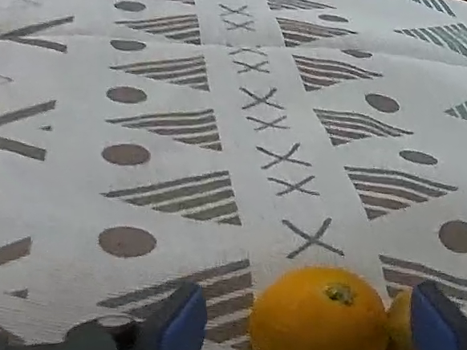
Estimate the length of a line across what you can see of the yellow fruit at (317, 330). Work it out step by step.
True span: about 3.9 cm
Edges: (250, 336), (387, 324)
Apparent span = sqrt((387 - 250)^2 + (336 - 324)^2) = 138 px
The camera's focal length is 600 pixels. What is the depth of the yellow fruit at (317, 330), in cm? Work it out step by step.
Distance from the camera = focal length * true span / apparent span = 600 * 3.9 / 138 = 17.0 cm
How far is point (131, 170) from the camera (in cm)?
22.1
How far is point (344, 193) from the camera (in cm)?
23.5
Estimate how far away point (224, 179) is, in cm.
23.0
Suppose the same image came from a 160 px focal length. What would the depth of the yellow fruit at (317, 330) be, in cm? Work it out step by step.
Distance from the camera = focal length * true span / apparent span = 160 * 3.9 / 138 = 4.5 cm
